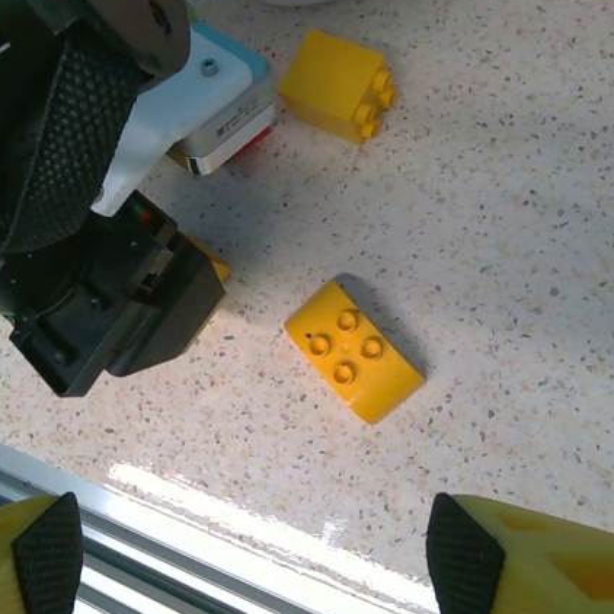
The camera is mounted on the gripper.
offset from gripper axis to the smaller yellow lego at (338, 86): 3.8 centimetres right, 5.1 centimetres up
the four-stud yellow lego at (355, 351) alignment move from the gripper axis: 4.5 centimetres right, 5.2 centimetres down
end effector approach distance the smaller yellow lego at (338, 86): 19.8 centimetres
